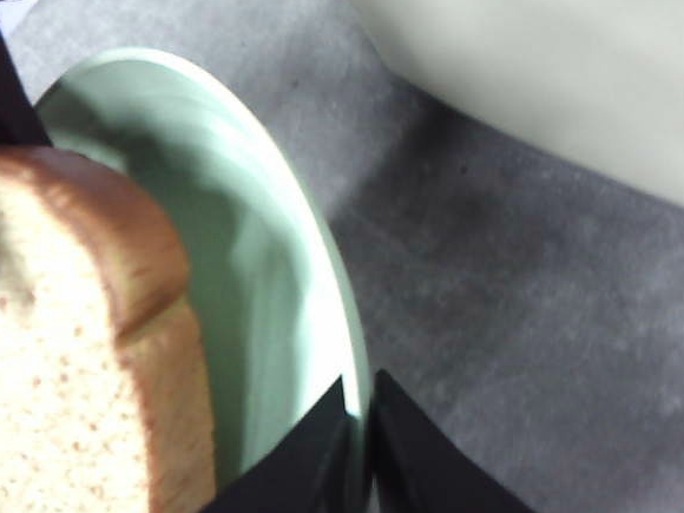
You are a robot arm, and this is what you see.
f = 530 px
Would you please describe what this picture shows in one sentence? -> A close-up view shows a slice of bread on a pale green plate resting on a mottled grey surface, with a smooth off-white object at the upper right and dark gripper parts at the edges.
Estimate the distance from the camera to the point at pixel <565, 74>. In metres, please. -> 0.179
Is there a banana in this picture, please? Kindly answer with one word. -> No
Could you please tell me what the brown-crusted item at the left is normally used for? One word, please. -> Eating
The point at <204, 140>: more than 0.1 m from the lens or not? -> Yes
